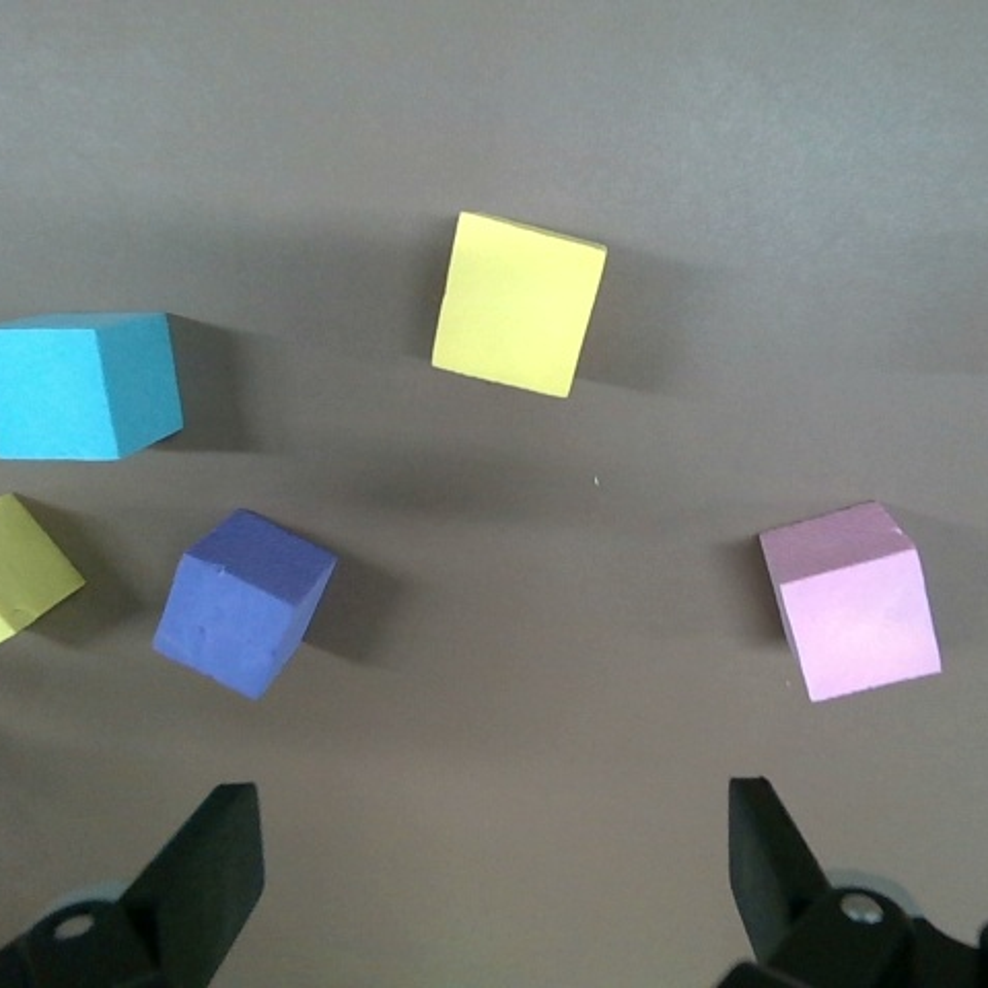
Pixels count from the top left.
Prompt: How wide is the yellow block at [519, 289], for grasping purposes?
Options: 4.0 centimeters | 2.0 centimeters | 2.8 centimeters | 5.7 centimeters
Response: 5.7 centimeters

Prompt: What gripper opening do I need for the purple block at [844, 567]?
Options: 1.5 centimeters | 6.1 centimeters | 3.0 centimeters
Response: 6.1 centimeters

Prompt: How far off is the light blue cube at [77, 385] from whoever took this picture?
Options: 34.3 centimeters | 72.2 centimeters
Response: 34.3 centimeters

